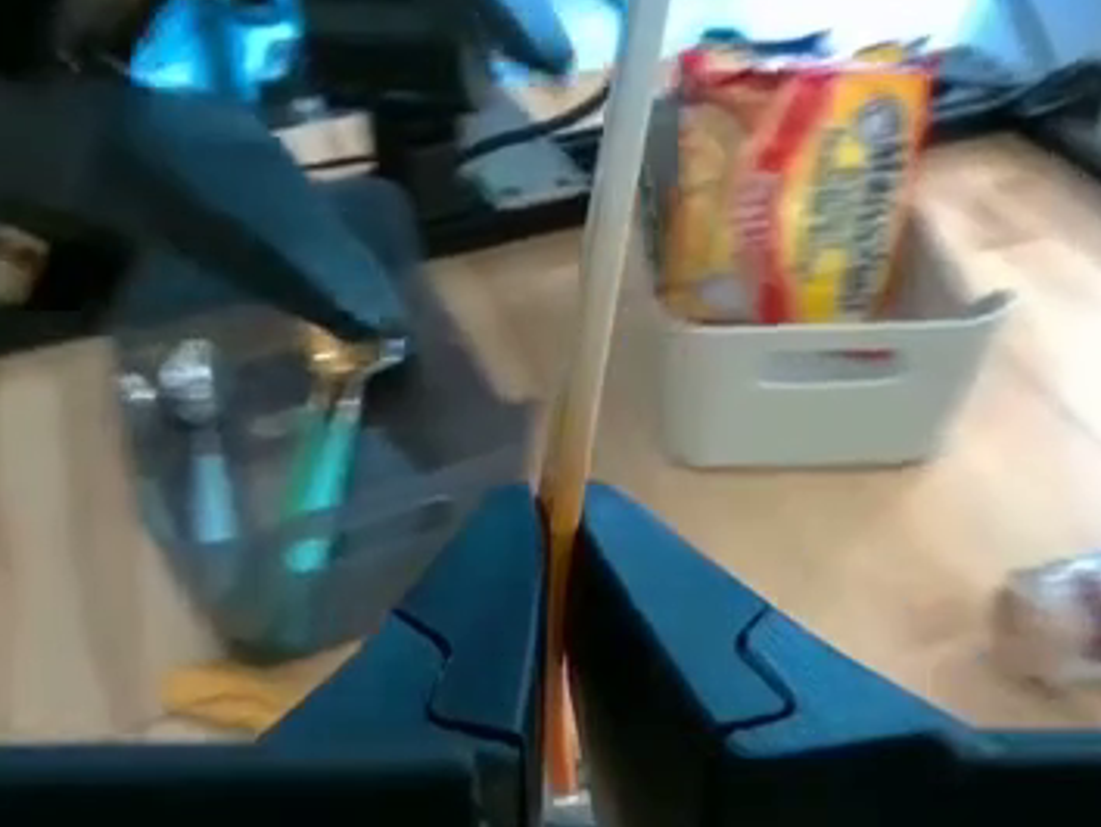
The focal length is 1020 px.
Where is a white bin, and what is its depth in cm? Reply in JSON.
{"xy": [835, 393], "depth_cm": 38.8}
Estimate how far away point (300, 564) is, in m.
0.332
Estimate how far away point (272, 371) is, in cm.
48.5
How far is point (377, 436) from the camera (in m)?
0.451
